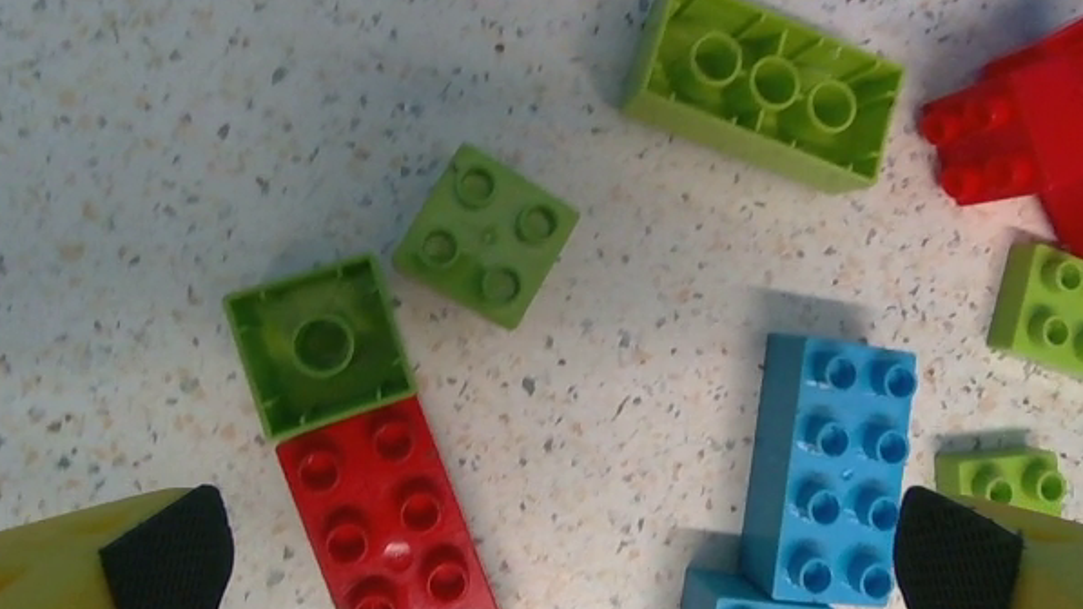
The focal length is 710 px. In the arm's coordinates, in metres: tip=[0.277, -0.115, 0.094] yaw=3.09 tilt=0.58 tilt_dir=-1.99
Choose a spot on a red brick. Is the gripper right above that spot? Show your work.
Red brick: at (394, 551)
Where the gripper would land: (487, 430)
Gap right in the image: about -0.022 m
Gap up in the image: about -0.022 m
Image right, in the arm's axes = (cos(yaw), sin(yaw)) = (cos(3.09), sin(3.09)) = (-0.999, 0.052)
Image up, in the arm's axes = (-sin(yaw), cos(yaw)) = (-0.052, -0.999)
Move = gap right * image right + gap up * image up = -0.022 * (-0.999, 0.052) + (-0.022) * (-0.052, -0.999) = (0.023, 0.021) m
New position = tip + move = (0.277, -0.115) + (0.023, 0.021) = (0.300, -0.094) m
Distance to move = sqrt(0.023^2 + 0.021^2) = 0.031 m
Lined up (within 0.02 m)? 0.031 >= 0.02, so no
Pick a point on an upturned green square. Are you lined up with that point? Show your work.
Upturned green square: at (318, 347)
Where the gripper would land: (487, 430)
Gap right in the image: about -0.038 m
Gap up in the image: about 0.021 m
Image right, in the arm's axes = (cos(yaw), sin(yaw)) = (cos(3.09), sin(3.09)) = (-0.999, 0.052)
Image up, in the arm's axes = (-sin(yaw), cos(yaw)) = (-0.052, -0.999)
Move = gap right * image right + gap up * image up = -0.038 * (-0.999, 0.052) + 0.021 * (-0.052, -0.999) = (0.037, -0.023) m
New position = tip + move = (0.277, -0.115) + (0.037, -0.023) = (0.314, -0.138) m
Distance to move = sqrt(0.037^2 + (-0.023)^2) = 0.044 m
Lined up (within 0.02 m)? 0.044 >= 0.02, so no
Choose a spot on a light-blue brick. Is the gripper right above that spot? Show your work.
Light-blue brick: at (829, 466)
Where the gripper would land: (487, 430)
Gap right in the image: about 0.081 m
Gap up in the image: about -0.009 m
Image right, in the arm's axes = (cos(yaw), sin(yaw)) = (cos(3.09), sin(3.09)) = (-0.999, 0.052)
Image up, in the arm's axes = (-sin(yaw), cos(yaw)) = (-0.052, -0.999)
Move = gap right * image right + gap up * image up = 0.081 * (-0.999, 0.052) + (-0.009) * (-0.052, -0.999) = (-0.080, 0.013) m
New position = tip + move = (0.277, -0.115) + (-0.080, 0.013) = (0.197, -0.102) m
Distance to move = sqrt((-0.080)^2 + 0.013^2) = 0.081 m
Lined up (within 0.02 m)? 0.081 >= 0.02, so no
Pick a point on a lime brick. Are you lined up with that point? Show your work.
Lime brick: at (764, 80)
Where the gripper would land: (487, 430)
Gap right in the image: about 0.068 m
Gap up in the image: about 0.088 m
Image right, in the arm's axes = (cos(yaw), sin(yaw)) = (cos(3.09), sin(3.09)) = (-0.999, 0.052)
Image up, in the arm's axes = (-sin(yaw), cos(yaw)) = (-0.052, -0.999)
Move = gap right * image right + gap up * image up = 0.068 * (-0.999, 0.052) + 0.088 * (-0.052, -0.999) = (-0.073, -0.084) m
New position = tip + move = (0.277, -0.115) + (-0.073, -0.084) = (0.204, -0.199) m
Distance to move = sqrt((-0.073)^2 + (-0.084)^2) = 0.111 m
Lined up (within 0.02 m)? 0.111 >= 0.02, so no
